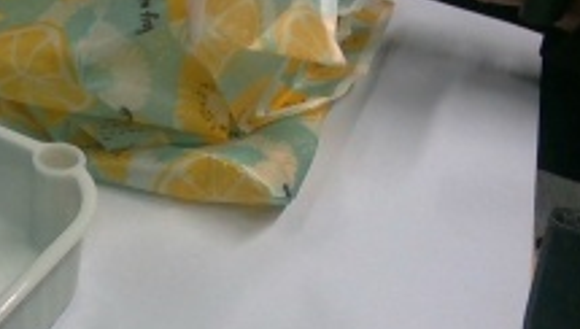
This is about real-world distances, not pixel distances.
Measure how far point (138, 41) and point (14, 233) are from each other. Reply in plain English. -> They're about 7.9 cm apart.
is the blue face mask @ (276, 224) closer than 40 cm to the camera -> I don't see a blue face mask.
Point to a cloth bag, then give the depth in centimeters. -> (163, 33), 18.8 cm
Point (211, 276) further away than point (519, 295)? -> No.
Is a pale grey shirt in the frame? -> No.
